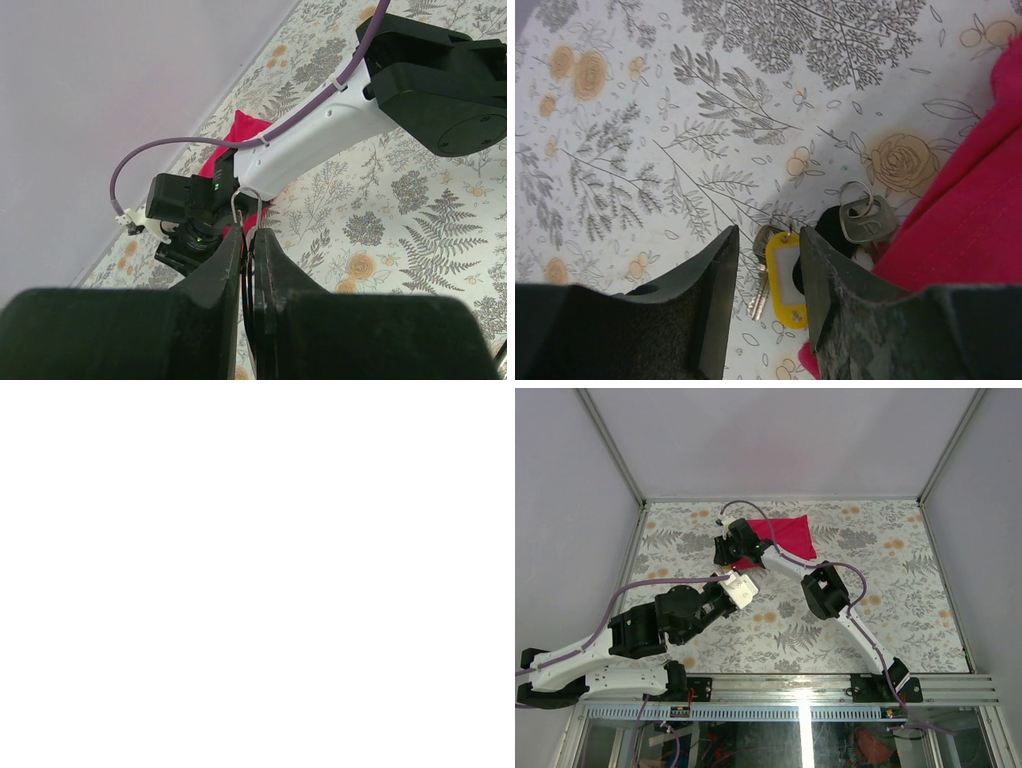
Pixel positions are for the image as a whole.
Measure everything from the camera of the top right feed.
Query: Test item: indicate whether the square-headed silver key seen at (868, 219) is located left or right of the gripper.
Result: That's right.
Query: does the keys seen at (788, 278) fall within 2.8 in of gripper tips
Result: yes
